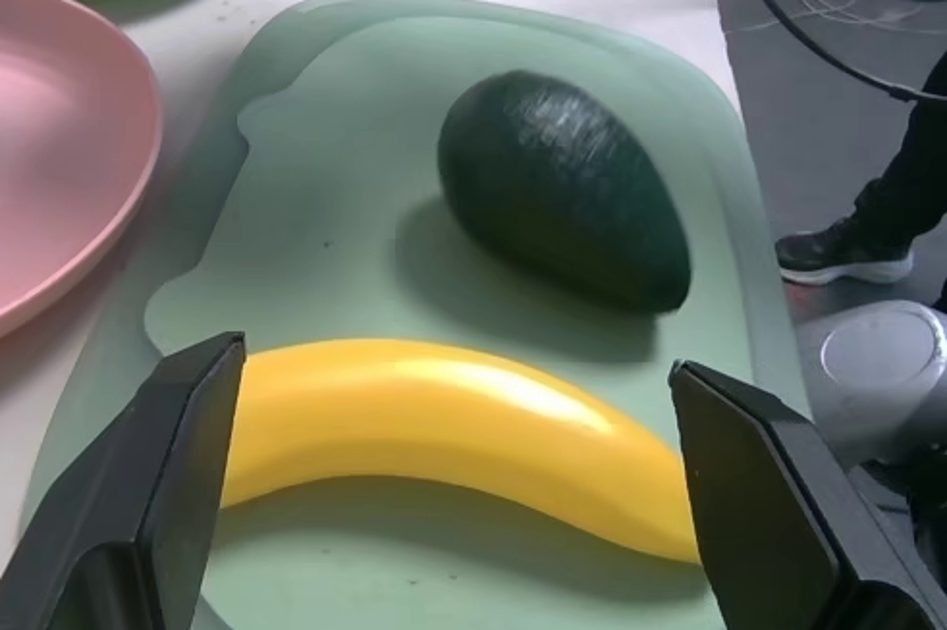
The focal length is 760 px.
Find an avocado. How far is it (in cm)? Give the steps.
Location: (552, 185)
Opposite edges: (442, 131), (684, 234)
Apparent size = sqrt((684 - 442)^2 + (234 - 131)^2) = 263 px
Physical size ≈ 7.4 cm
Depth = focal length * physical size / apparent size = 760 * 7.4 / 263 = 21.4 cm
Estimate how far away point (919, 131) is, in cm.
113.2
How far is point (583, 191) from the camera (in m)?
0.206
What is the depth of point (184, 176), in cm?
25.8
